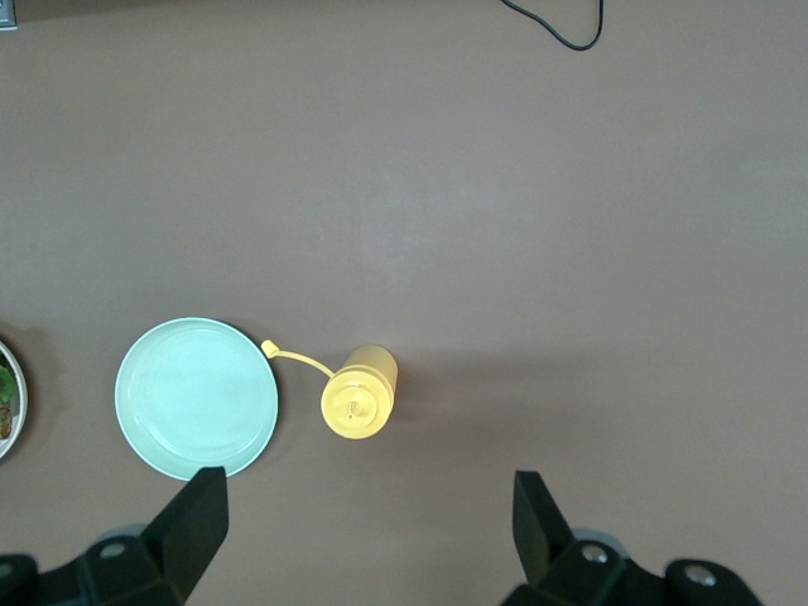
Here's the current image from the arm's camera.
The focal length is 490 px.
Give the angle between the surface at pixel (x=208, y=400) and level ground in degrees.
About 0°

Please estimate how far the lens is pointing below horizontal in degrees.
About 86°

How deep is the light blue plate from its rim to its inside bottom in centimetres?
About 2 centimetres

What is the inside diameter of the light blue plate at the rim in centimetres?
About 18 centimetres

